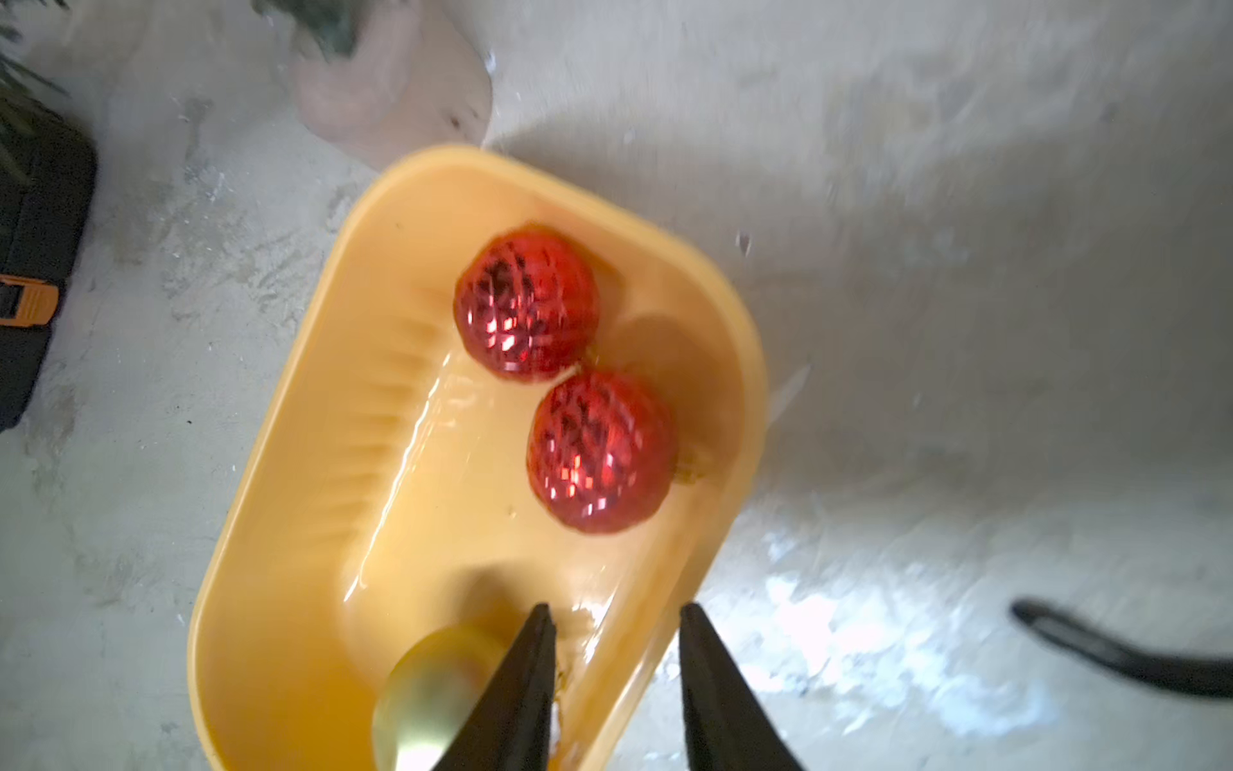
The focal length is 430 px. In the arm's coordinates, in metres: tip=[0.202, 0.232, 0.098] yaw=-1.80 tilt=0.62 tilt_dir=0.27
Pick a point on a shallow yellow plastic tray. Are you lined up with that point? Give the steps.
Shallow yellow plastic tray: pixel (392, 534)
Where the gripper would land if lowered vertically: (685, 534)
Offset right in the image ≈ -0.151 m
Offset up in the image ≈ -0.013 m
Image right, in the arm's axes = (cos(yaw), sin(yaw)) = (cos(-1.80), sin(-1.80)) = (-0.227, -0.974)
Image up, in the arm's axes = (-sin(yaw), cos(yaw)) = (0.974, -0.227)
Move = offset right × image right + offset up × image up = -0.151 × (-0.227, -0.974) + (-0.013) × (0.974, -0.227) = (0.022, 0.150) m
New position = tip + move = (0.202, 0.232) + (0.022, 0.150) = (0.224, 0.382) m
Distance to move = √(0.022² + 0.150²) = 0.152 m
Lined up (within 0.02 m)? 0.152 ≥ 0.02, so no
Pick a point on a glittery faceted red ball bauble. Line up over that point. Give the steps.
Glittery faceted red ball bauble: pixel (524, 293)
Where the gripper would land if lowered vertically: (685, 534)
Offset right in the image ≈ -0.047 m
Offset up in the image ≈ 0.083 m
Image right, in the arm's axes = (cos(yaw), sin(yaw)) = (cos(-1.80), sin(-1.80)) = (-0.227, -0.974)
Image up, in the arm's axes = (-sin(yaw), cos(yaw)) = (0.974, -0.227)
Move = offset right × image right + offset up × image up = -0.047 × (-0.227, -0.974) + 0.083 × (0.974, -0.227) = (0.092, 0.027) m
New position = tip + move = (0.202, 0.232) + (0.092, 0.027) = (0.294, 0.259) m
Distance to move = √(0.092² + 0.027²) = 0.096 m
Lined up already (within 0.02 m)? 0.096 ≥ 0.02, so no
